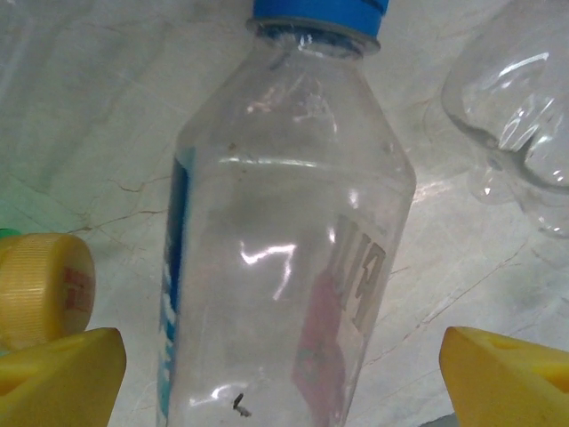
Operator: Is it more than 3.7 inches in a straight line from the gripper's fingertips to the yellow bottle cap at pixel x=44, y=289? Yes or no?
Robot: No
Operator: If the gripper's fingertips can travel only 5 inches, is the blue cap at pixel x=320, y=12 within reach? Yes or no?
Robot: Yes
